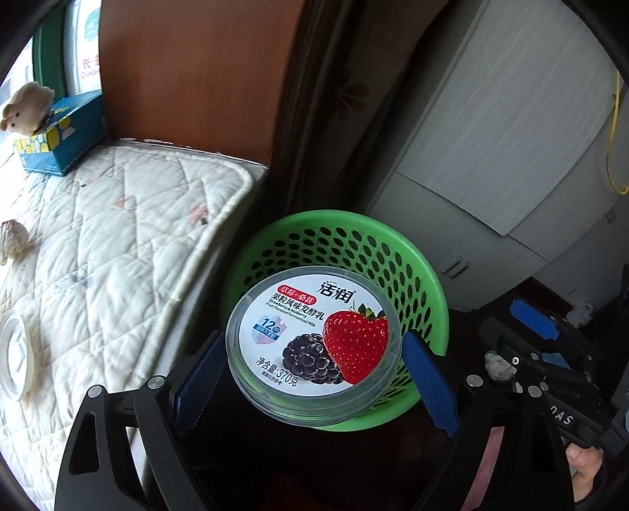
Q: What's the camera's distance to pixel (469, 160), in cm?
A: 39.4
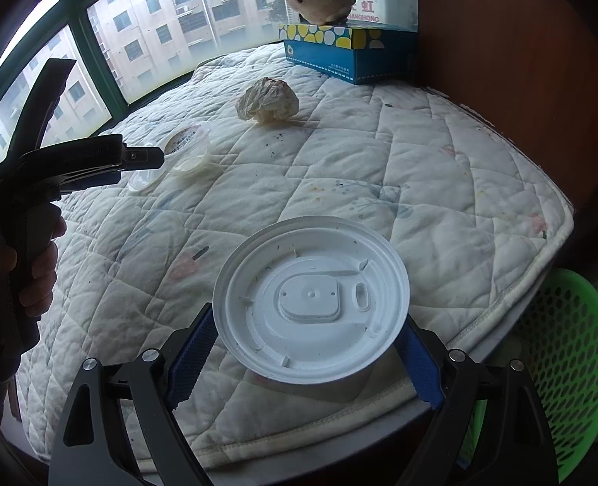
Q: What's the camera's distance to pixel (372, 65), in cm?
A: 25.2
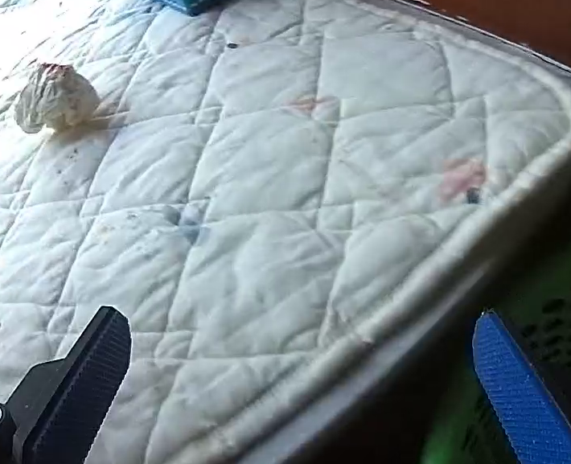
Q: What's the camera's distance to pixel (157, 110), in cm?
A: 32.7
